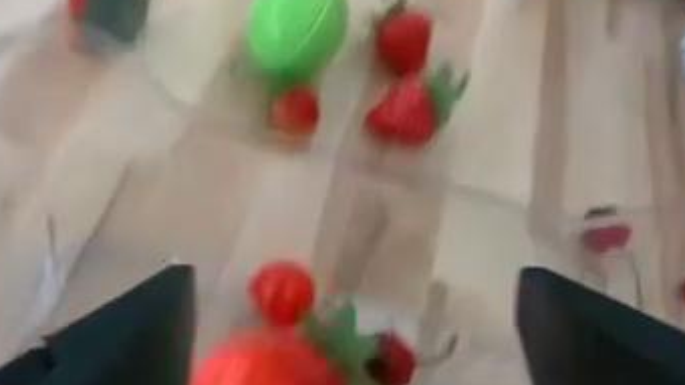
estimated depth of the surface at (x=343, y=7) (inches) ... 12.9
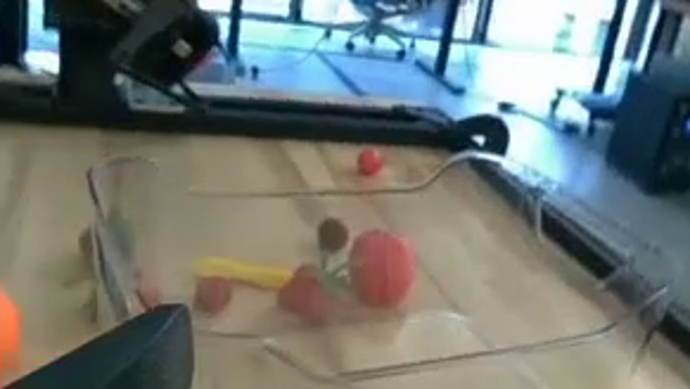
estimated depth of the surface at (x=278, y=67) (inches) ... 150.3
